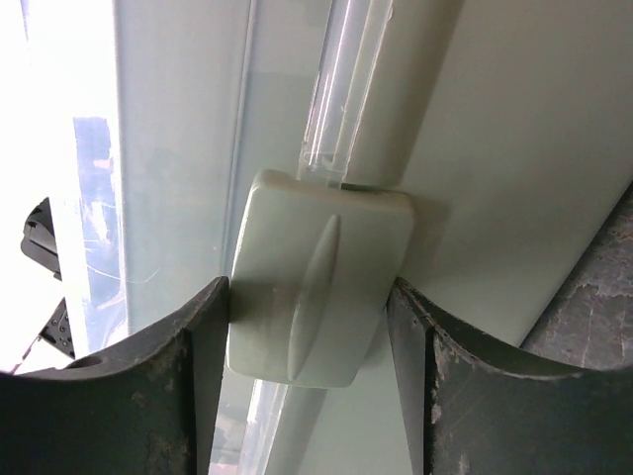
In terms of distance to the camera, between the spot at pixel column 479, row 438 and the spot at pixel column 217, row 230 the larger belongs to the spot at pixel column 217, row 230.
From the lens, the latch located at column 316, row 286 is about 12.9 centimeters away.
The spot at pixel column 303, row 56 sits 12.8 centimeters from the camera.
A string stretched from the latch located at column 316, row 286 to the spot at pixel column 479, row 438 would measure 7.1 centimeters.
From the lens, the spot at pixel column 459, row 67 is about 12.1 centimeters away.
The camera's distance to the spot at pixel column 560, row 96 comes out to 12.5 centimeters.
